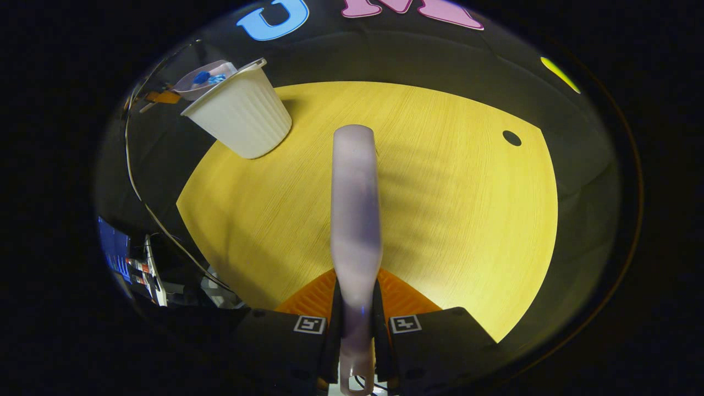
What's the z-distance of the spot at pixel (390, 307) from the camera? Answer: About 3.5 in
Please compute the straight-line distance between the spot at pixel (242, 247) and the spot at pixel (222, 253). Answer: About 3.3 in
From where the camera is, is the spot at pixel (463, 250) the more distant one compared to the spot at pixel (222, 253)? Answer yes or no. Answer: No
